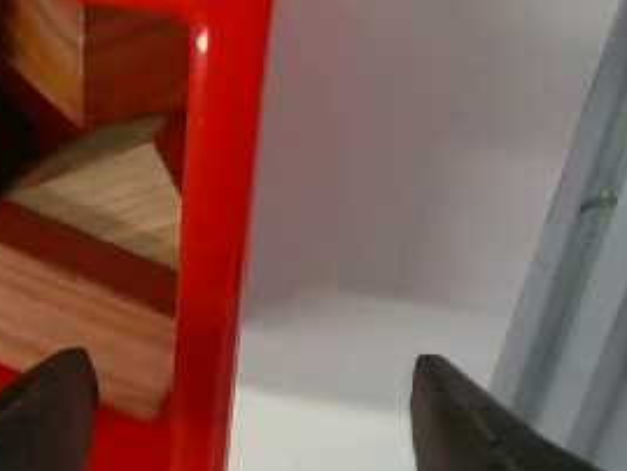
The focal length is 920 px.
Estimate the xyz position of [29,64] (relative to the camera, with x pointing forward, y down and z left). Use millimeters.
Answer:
(188, -35, 59)

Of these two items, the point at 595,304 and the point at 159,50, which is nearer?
the point at 159,50

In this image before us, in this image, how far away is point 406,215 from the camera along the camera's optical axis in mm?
215

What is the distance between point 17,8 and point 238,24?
0.088 m

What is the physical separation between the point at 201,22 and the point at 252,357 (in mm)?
137

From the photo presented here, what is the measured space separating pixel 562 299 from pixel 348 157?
67 millimetres

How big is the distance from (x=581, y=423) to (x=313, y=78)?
126mm

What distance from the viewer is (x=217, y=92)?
0.398ft

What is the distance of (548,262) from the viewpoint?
0.221 m

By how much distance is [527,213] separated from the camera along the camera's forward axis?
8.31 inches

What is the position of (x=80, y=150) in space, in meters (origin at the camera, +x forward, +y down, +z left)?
(0.191, -0.018, 0.049)

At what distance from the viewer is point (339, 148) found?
0.208 m

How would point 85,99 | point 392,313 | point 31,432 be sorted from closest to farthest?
point 31,432 < point 85,99 < point 392,313

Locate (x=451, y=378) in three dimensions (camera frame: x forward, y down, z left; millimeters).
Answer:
(126, 20, -19)

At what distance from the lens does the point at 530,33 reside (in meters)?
0.191

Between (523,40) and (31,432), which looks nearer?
(31,432)

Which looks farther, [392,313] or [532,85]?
[392,313]

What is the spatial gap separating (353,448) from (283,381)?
0.029m

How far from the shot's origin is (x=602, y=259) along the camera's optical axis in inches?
8.86

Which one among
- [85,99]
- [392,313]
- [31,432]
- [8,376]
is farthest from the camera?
[392,313]

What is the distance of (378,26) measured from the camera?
194 mm

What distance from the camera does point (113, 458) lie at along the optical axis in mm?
181

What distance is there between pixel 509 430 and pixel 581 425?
0.160 meters
